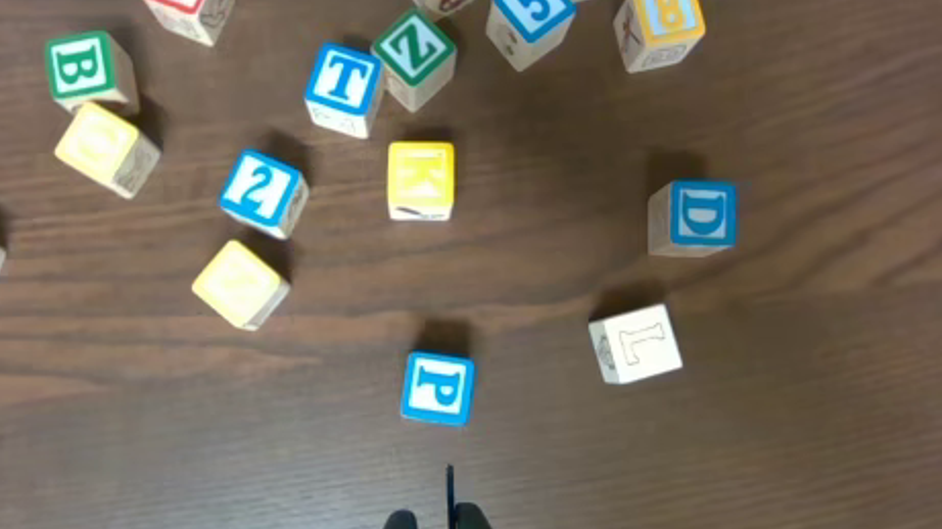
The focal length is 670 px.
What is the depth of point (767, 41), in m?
0.350
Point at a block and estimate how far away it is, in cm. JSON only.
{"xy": [105, 150], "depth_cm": 30.6}
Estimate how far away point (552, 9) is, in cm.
31.5
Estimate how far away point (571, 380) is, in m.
0.333
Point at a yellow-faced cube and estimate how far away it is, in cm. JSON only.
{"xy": [421, 160], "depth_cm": 30.8}
